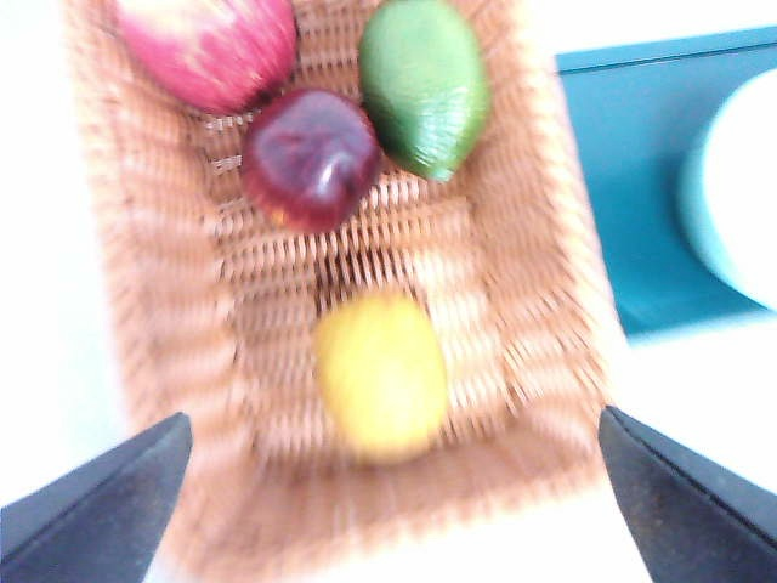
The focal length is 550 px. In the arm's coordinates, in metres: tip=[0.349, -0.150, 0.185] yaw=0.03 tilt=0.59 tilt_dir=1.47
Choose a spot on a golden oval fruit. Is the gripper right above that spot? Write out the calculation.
Golden oval fruit: at (425, 85)
Spot straight below the gripper: (379, 421)
Offset right in the image ≈ 0.018 m
Offset up in the image ≈ 0.135 m
Image right, in the arm's axes = (cos(yaw), sin(yaw)) = (cos(0.03), sin(0.03)) = (1.000, 0.030)
Image up, in the arm's axes = (-sin(yaw), cos(yaw)) = (-0.030, 1.000)
Move = offset right × image right + offset up × image up = 0.018 × (1.000, 0.030) + 0.135 × (-0.030, 1.000) = (0.014, 0.136) m
Goal = tip + move = (0.349, -0.150) + (0.014, 0.136) = (0.363, -0.014) m
Distance to move = √(0.014² + 0.136²) = 0.137 m
Lined up (within 0.02 m)? 0.137 ≥ 0.02, so no
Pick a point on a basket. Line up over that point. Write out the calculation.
Basket: at (536, 316)
Spot straight below the gripper: (379, 421)
Offset right in the image ≈ 0.071 m
Offset up in the image ≈ 0.046 m
Image right, in the arm's axes = (cos(yaw), sin(yaw)) = (cos(0.03), sin(0.03)) = (1.000, 0.030)
Image up, in the arm's axes = (-sin(yaw), cos(yaw)) = (-0.030, 1.000)
Move = offset right × image right + offset up × image up = 0.071 × (1.000, 0.030) + 0.046 × (-0.030, 1.000) = (0.070, 0.048) m
Goal = tip + move = (0.349, -0.150) + (0.070, 0.048) = (0.419, -0.102) m
Distance to move = √(0.070² + 0.048²) = 0.085 m
Lined up already (within 0.02 m)? 0.085 ≥ 0.02, so no
